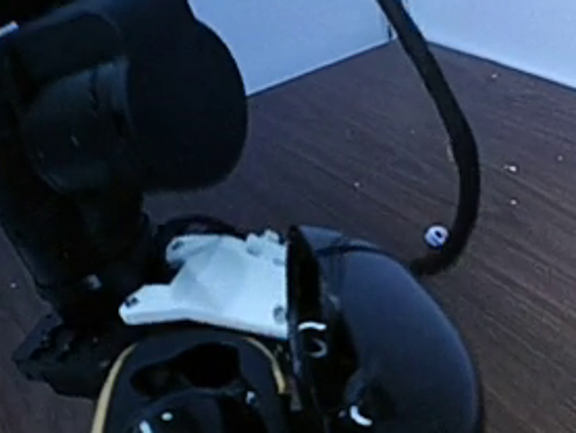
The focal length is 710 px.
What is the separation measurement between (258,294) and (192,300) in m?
0.03

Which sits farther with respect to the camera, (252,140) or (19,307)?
(252,140)

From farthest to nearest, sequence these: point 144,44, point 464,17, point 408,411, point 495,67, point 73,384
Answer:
point 464,17
point 495,67
point 73,384
point 144,44
point 408,411

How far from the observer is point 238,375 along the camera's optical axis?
92mm

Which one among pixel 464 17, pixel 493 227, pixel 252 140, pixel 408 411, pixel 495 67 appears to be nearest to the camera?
pixel 408 411

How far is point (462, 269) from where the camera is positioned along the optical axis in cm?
50.8

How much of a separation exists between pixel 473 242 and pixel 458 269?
0.03 m

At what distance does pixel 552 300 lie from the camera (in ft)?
1.51

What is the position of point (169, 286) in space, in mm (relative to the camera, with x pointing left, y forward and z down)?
(48, 285, 29)

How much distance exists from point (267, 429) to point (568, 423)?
34.4 centimetres

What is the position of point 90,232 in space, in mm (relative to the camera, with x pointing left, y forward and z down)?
(78, 271, 7)

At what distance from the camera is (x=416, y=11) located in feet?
3.18

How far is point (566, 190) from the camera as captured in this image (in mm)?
571

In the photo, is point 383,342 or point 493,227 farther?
point 493,227

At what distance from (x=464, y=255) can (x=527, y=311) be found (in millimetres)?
81

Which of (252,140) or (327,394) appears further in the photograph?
(252,140)

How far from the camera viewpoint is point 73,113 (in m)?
0.21

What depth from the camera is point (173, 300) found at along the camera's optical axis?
276 mm

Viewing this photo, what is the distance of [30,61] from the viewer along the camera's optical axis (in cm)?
22.0

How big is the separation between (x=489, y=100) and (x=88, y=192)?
23.35 inches

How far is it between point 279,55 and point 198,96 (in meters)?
0.73

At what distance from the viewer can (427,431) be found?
9.0 centimetres

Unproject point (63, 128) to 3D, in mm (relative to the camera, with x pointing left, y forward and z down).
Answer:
(72, 217, -28)
